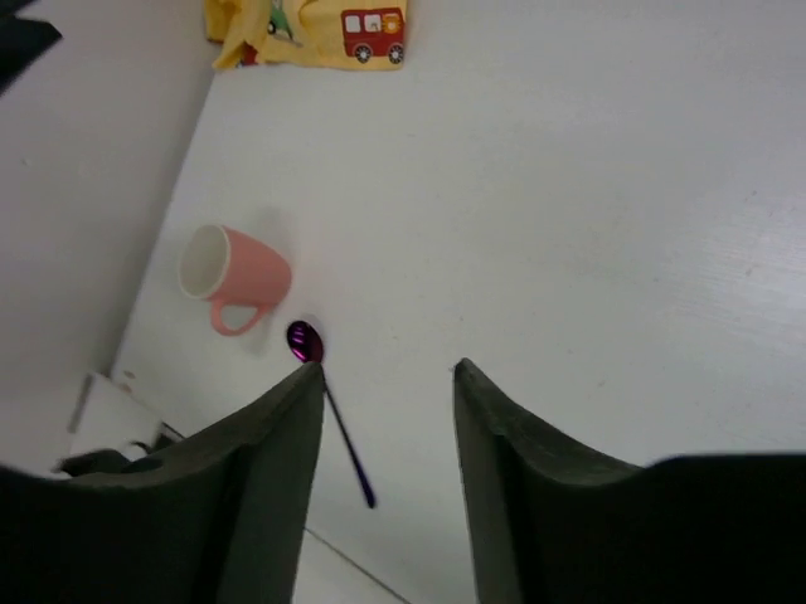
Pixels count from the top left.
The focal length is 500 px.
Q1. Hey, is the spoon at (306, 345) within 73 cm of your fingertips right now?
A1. yes

